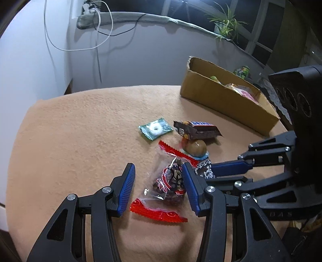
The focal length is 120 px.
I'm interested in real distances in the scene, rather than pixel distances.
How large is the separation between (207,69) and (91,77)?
21.53 inches

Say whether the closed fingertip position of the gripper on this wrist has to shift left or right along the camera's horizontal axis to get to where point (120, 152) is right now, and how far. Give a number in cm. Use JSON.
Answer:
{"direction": "left", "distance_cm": 4.6}

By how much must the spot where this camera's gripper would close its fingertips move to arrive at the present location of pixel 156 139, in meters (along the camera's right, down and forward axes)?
(-0.003, -0.027, 0.034)

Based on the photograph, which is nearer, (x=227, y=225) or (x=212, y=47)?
(x=227, y=225)

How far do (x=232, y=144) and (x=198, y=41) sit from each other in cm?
65.2

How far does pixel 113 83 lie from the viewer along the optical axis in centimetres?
60.1

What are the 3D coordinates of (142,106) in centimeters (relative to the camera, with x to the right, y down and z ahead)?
(-2.8, -4.6, 20.2)

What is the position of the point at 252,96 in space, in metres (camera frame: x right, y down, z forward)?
(0.277, -0.111, 0.276)

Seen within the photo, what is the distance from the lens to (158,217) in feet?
0.282

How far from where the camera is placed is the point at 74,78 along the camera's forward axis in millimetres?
486

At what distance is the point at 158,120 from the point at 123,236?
0.156m

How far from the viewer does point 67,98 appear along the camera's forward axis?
18.0 centimetres

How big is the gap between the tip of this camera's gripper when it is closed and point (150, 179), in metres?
0.020

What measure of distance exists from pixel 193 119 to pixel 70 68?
608 mm

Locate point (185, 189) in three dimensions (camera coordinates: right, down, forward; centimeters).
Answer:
(2.5, 5.2, 10.6)

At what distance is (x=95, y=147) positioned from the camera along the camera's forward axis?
13.8cm

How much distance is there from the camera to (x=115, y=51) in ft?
1.552

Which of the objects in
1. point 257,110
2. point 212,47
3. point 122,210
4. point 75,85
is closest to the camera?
point 122,210

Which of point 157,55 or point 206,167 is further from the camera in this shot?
point 157,55

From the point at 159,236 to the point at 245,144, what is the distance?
216 mm

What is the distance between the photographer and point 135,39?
45.5cm

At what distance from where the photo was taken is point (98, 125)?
15.9 centimetres

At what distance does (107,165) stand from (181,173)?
0.080 meters

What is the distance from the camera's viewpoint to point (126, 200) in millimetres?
81

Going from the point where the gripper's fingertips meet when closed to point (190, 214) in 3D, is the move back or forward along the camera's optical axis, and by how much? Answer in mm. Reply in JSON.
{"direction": "back", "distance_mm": 22}

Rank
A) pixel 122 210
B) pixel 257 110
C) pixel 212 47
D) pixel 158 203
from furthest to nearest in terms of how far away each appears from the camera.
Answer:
pixel 212 47 > pixel 257 110 > pixel 158 203 > pixel 122 210

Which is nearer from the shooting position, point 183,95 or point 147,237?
point 147,237
